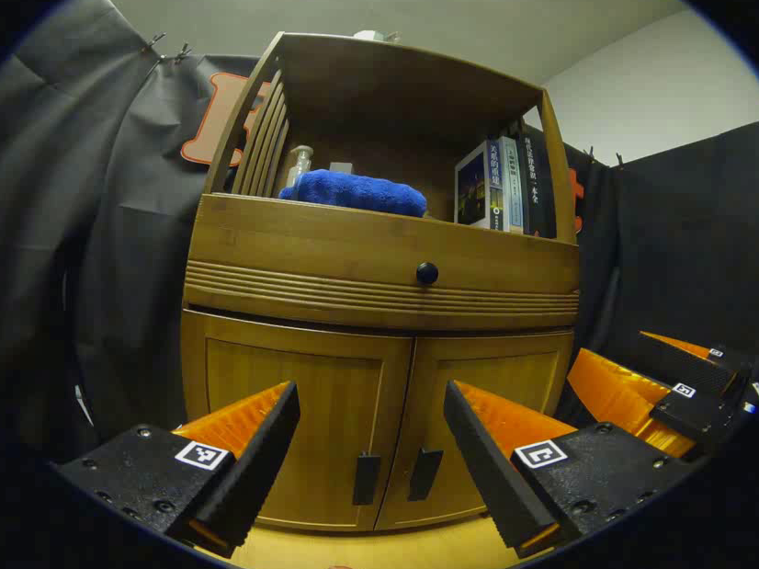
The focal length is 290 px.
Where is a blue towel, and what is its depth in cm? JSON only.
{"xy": [355, 193], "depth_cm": 35.6}
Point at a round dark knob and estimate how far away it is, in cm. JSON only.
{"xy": [426, 274], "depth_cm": 30.8}
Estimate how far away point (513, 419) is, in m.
0.10
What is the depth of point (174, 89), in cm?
61.1
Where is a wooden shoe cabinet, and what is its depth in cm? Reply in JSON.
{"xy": [382, 244], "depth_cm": 31.8}
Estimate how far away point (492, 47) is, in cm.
142.2
